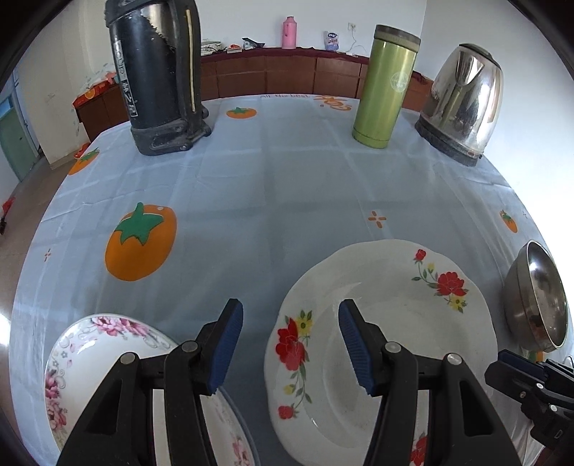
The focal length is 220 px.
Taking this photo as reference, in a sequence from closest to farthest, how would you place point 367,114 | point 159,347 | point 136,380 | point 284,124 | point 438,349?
point 136,380, point 159,347, point 438,349, point 367,114, point 284,124

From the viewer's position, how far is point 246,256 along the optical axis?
0.573 feet

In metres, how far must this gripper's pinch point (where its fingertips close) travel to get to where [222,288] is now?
0.06

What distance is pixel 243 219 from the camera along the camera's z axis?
195mm

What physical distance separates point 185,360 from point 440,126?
1.554 ft

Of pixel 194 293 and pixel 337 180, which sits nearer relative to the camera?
pixel 194 293

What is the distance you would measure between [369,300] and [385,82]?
0.26 metres

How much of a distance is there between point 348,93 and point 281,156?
1.93 meters

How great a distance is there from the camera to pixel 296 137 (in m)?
0.28

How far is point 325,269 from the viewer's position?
0.14 m

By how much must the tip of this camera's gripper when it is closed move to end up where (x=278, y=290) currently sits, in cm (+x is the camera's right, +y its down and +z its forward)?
(-0.7, -0.3, 2.9)

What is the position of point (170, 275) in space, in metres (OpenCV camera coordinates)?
(-0.096, 0.023, 0.160)

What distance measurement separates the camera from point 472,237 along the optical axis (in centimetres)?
20.0

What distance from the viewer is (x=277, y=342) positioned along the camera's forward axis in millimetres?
112

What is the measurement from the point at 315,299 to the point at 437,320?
106 millimetres

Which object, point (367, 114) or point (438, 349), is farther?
point (367, 114)

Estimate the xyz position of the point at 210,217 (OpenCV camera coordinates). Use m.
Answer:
(-0.073, -0.027, 0.195)

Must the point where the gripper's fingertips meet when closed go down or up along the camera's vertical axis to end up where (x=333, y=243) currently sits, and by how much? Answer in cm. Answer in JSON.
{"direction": "up", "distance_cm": 3.8}

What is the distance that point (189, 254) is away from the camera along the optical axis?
0.565 feet

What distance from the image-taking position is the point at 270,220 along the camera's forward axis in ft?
0.64

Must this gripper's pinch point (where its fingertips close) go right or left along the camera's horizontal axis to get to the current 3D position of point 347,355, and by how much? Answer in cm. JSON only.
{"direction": "right", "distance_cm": 4.0}

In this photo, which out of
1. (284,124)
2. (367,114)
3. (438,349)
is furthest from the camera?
(284,124)

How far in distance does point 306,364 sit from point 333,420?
0.05 m

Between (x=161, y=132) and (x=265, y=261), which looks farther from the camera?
(x=161, y=132)

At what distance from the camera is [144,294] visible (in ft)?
0.49

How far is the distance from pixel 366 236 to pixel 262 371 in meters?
0.14

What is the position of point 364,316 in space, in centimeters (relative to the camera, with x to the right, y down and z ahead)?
(5.5, 5.1, 15.0)
